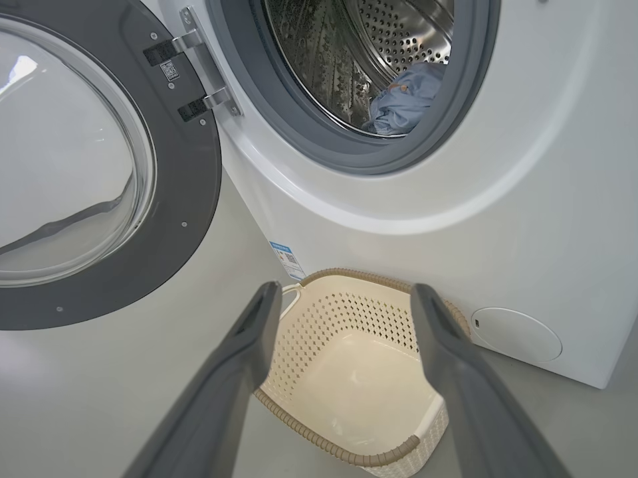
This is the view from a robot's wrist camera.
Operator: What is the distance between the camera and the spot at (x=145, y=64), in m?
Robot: Roughly 0.383m.
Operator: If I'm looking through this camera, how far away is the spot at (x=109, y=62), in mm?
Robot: Somewhere near 362mm.
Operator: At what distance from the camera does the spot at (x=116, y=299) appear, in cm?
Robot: I'd estimate 47.8cm.
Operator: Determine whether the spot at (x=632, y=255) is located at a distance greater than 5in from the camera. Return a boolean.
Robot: True
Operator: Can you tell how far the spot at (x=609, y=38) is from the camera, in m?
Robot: Depth: 0.169m.
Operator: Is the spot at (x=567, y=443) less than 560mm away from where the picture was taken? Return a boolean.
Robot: True
